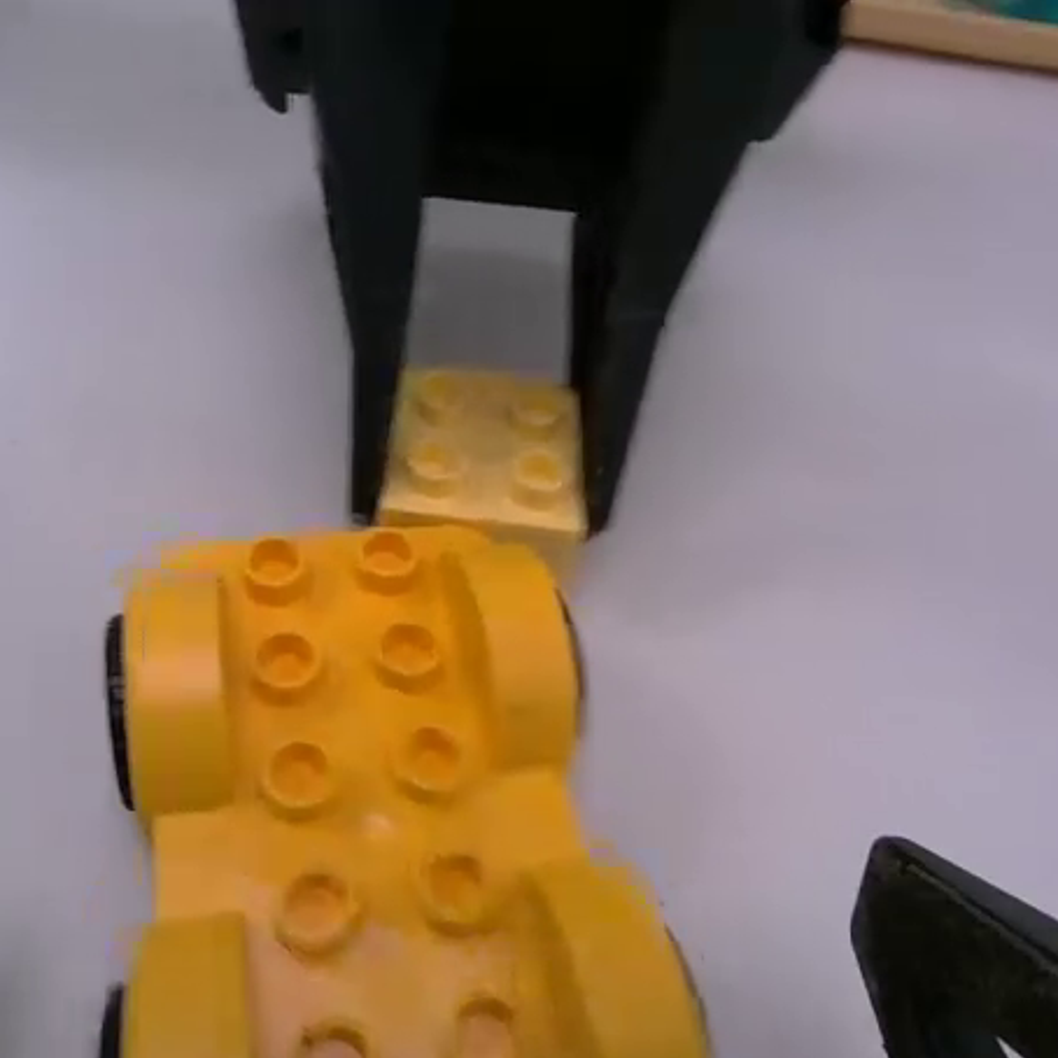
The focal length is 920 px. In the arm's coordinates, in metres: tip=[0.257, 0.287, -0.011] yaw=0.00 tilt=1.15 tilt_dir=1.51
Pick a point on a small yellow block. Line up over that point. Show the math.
Small yellow block: pixel (483, 457)
Where the gripper would land: (404, 923)
Error right in the picture: about 0.013 m
Error up in the picture: about 0.075 m
Picture right, in the arm's axes = (cos(yaw), sin(yaw)) = (cos(0.00), sin(0.00)) = (1.000, 0.000)
Picture up, in the arm's axes = (-sin(yaw), cos(yaw)) = (0.000, 1.000)
Move = error right * picture right + error up * picture up = 0.013 * (1.000, 0.000) + 0.075 * (0.000, 1.000) = (0.013, 0.075) m
Target = tip + move = (0.257, 0.287) + (0.013, 0.075) = (0.270, 0.362) m
Distance to move = sqrt(0.013^2 + 0.075^2) = 0.076 m
Lined up already (within 0.02 m)? 0.076 >= 0.02, so no
